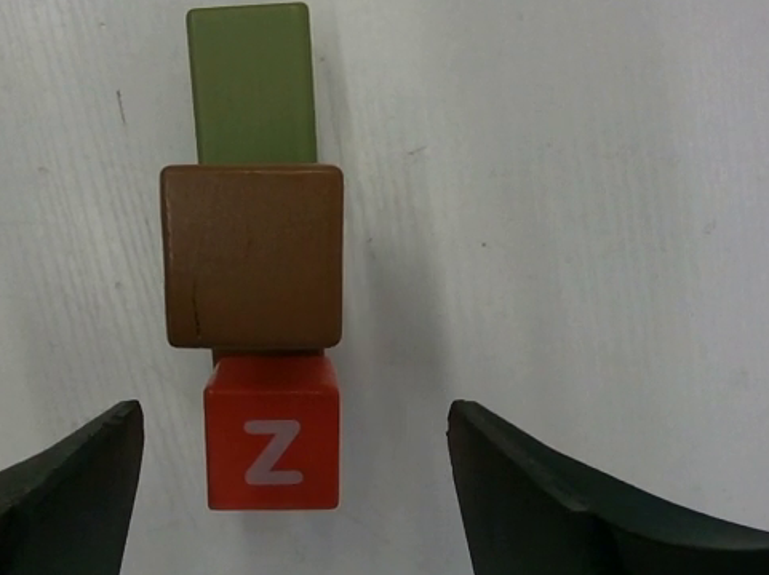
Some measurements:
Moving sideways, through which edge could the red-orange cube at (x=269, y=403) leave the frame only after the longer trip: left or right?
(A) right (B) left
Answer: (A) right
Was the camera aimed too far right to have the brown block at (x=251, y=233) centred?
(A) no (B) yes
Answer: (B) yes
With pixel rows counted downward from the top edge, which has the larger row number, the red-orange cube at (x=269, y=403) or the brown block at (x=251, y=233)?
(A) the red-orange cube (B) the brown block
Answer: (A) the red-orange cube
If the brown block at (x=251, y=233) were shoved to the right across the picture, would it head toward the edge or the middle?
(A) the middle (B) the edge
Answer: (A) the middle
